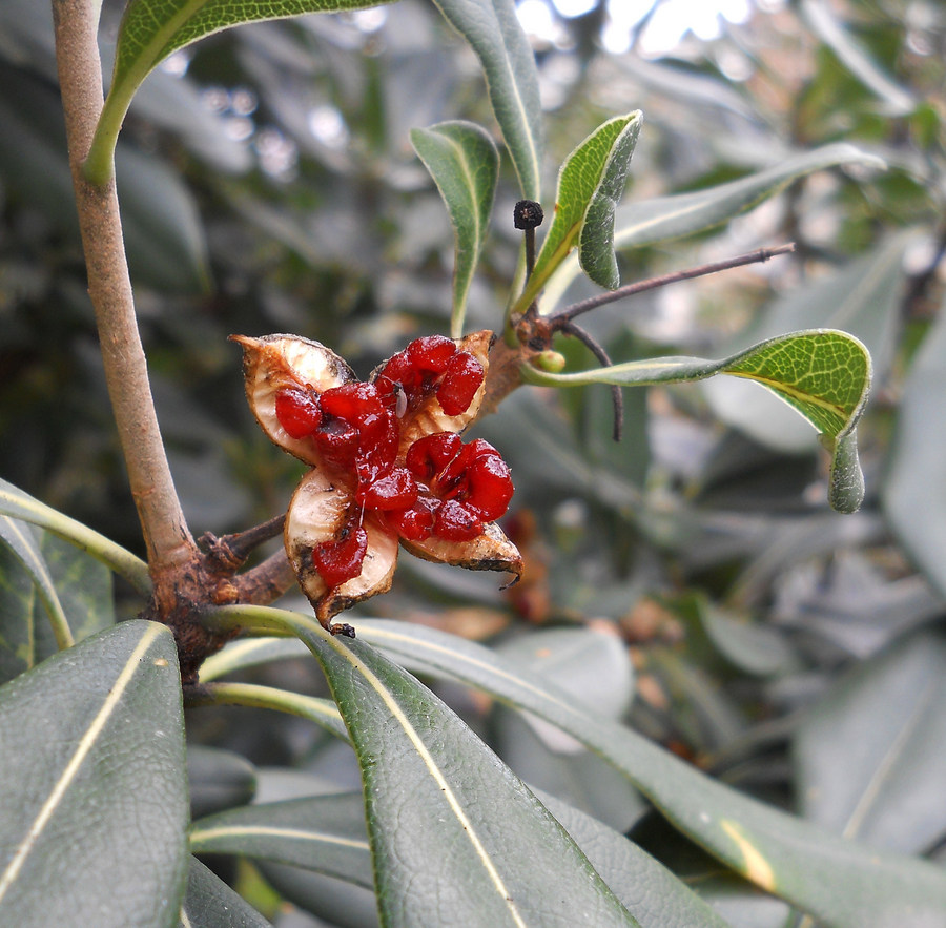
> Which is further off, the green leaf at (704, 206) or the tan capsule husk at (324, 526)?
the green leaf
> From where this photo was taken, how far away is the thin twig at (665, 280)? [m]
approximately 0.113 m
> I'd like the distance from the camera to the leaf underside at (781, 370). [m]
approximately 0.101 m
